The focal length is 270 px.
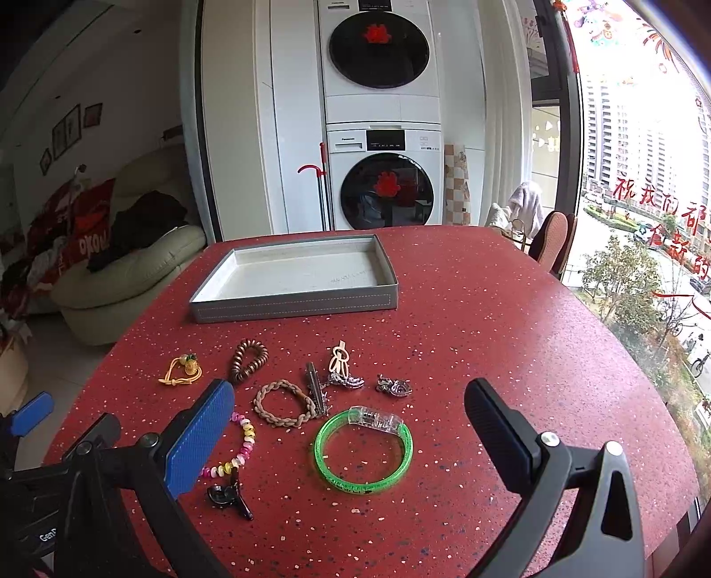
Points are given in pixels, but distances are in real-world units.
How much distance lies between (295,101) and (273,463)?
1508mm

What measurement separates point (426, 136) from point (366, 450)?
4.710 feet

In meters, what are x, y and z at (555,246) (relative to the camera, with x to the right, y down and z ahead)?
(0.722, -0.198, 0.737)

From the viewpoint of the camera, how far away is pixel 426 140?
1.186 m

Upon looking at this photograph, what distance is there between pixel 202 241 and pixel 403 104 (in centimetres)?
120.4

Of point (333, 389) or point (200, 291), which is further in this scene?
point (200, 291)

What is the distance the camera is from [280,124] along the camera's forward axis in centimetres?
117.7

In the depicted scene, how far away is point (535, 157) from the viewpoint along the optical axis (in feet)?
3.381

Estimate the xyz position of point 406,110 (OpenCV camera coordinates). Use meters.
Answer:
(0.293, -0.968, 1.102)

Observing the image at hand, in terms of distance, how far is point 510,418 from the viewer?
72mm

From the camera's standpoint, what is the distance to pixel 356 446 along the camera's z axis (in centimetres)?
20.0

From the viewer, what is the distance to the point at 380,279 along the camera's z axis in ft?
1.406

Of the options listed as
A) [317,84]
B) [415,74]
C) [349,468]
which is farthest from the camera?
[317,84]

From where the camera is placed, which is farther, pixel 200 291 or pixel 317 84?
pixel 317 84

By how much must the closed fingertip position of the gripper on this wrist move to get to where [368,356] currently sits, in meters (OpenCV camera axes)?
(0.020, 0.020, 0.161)

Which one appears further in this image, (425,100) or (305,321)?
(425,100)

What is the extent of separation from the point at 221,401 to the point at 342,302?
10.36 inches

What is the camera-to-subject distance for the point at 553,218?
2.269 ft

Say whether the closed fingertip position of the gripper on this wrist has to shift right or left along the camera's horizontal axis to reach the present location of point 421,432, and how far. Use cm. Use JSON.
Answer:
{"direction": "right", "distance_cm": 6.0}

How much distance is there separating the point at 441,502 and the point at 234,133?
130.0 cm

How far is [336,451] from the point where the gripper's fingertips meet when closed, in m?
0.107

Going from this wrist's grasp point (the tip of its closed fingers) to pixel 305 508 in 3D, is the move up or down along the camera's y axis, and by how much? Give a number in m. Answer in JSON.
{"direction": "down", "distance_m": 0.110}

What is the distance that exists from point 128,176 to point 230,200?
1017mm

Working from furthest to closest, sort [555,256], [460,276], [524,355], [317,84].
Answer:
[317,84] → [555,256] → [460,276] → [524,355]

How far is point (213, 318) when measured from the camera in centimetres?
35.6

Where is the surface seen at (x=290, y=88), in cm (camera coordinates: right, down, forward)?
(-29.6, -111.5, 106.8)

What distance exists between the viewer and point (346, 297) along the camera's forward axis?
348 mm
